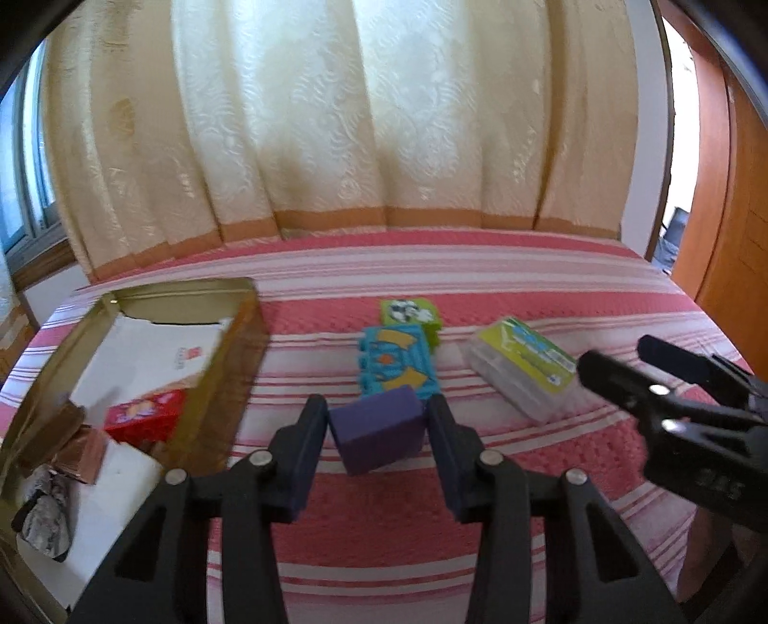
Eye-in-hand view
If you stretched a string from the purple rectangular foam block located at (379, 430) straight to the brown box located at (204, 436), how long would it be? 92 mm
Before I do anything, I need to know how wide the purple rectangular foam block located at (379, 430) is. 36 mm
camera to the purple rectangular foam block located at (379, 430) distance pls 108 mm
What is the distance between the camera and the brown box located at (204, 436)? 124 mm
